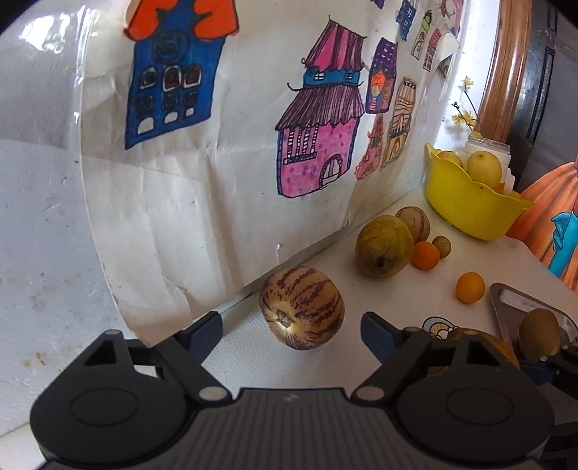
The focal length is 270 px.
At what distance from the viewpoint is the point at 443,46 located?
228 mm

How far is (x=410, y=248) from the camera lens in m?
0.227

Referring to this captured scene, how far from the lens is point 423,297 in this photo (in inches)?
9.34

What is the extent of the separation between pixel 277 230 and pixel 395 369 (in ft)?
0.359

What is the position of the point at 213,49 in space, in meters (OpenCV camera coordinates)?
(-0.029, -0.076, 0.077)

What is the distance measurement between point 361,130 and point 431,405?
18.2 cm

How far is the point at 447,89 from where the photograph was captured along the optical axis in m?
0.360

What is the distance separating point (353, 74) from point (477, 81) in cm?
46.4

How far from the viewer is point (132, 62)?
5.9 cm

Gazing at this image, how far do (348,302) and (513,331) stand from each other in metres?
0.207

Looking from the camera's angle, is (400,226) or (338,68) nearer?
(338,68)

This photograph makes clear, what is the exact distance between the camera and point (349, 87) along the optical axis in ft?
0.485

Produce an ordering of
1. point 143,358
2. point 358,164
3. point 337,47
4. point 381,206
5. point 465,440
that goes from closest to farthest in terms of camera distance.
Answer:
1. point 465,440
2. point 143,358
3. point 337,47
4. point 358,164
5. point 381,206

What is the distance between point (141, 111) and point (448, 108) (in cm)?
50.2

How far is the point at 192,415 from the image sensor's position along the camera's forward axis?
0.167ft

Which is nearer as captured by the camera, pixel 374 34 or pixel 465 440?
pixel 465 440

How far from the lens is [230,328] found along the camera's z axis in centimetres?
16.9

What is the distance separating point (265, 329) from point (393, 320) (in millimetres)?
106

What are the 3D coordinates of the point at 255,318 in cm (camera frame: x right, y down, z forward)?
(-2.5, 4.6, 18.0)

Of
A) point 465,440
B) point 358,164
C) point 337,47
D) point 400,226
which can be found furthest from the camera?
point 400,226

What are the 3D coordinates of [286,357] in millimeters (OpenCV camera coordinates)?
(-3, 68, 161)

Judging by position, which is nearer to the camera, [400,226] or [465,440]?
[465,440]

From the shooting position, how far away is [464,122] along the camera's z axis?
359 millimetres
